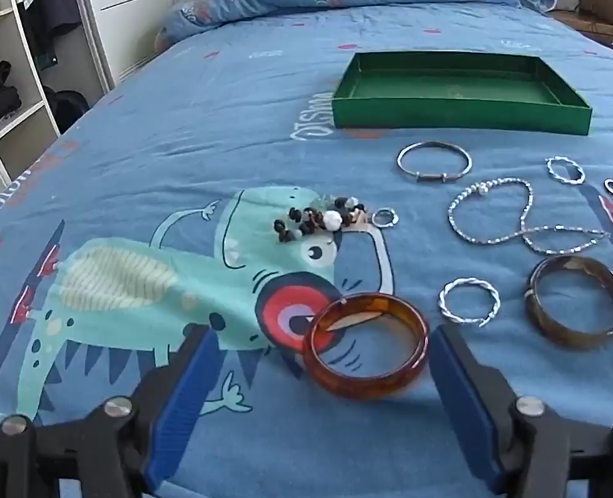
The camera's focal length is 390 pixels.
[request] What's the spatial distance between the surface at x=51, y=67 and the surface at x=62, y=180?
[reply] Approximately 50.2in
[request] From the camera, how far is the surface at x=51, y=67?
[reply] Approximately 50.2in
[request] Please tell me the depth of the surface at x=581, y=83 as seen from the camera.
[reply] Approximately 18.4in
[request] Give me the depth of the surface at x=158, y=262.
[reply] Approximately 12.5in
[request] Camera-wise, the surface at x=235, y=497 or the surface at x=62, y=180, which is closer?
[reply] The surface at x=235, y=497
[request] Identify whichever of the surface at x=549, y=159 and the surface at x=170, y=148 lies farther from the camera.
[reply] The surface at x=170, y=148
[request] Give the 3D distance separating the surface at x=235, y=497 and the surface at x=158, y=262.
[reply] Approximately 8.0in
